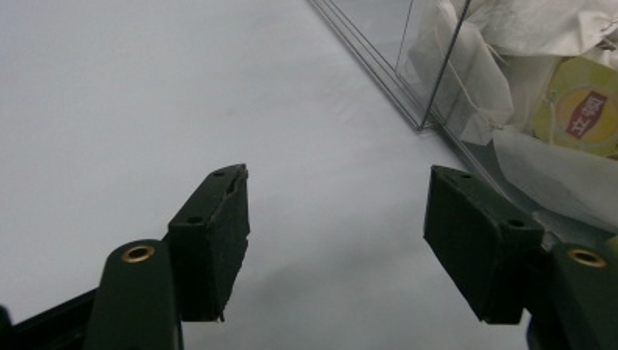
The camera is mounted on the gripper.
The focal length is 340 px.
The spot at pixel (328, 300) sits 12 centimeters from the camera.
The spot at pixel (158, 96) sits 18 centimeters from the camera.
The spot at pixel (5, 189) sits 14 centimeters from the camera.
The spot at pixel (433, 17) sits 14 centimeters from the camera.
The spot at pixel (392, 174) sits 15 centimeters from the camera.
The spot at pixel (10, 238) sits 13 centimeters from the camera.
